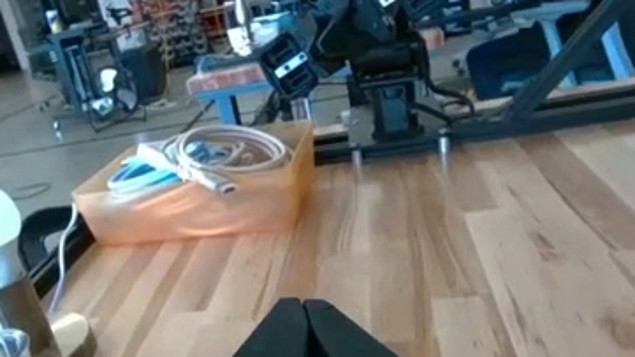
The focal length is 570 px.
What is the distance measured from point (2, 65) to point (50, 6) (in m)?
0.75

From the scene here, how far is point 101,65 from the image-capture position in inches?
182.61

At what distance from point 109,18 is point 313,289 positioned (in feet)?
15.64

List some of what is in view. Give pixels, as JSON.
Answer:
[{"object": "blue cable", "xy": [145, 176]}]

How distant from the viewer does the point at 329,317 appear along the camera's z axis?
9.5 cm

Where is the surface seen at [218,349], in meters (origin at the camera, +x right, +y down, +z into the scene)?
(-0.074, 0.128, 0.412)

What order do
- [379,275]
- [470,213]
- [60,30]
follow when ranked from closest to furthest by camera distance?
[379,275] → [470,213] → [60,30]

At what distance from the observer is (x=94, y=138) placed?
4360 mm

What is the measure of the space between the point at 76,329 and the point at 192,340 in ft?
0.33

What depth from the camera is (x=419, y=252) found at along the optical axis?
496mm

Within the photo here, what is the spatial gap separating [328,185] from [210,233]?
15.6 cm

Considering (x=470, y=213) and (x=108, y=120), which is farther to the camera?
(x=108, y=120)

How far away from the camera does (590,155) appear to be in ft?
2.07

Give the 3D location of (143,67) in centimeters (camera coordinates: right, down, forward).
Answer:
(-143.6, -90.4, 466.0)

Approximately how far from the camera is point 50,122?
15.893ft

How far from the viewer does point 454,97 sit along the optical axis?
789 millimetres

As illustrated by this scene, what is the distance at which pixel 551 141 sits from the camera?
69.0 cm

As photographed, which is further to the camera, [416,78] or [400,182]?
[416,78]
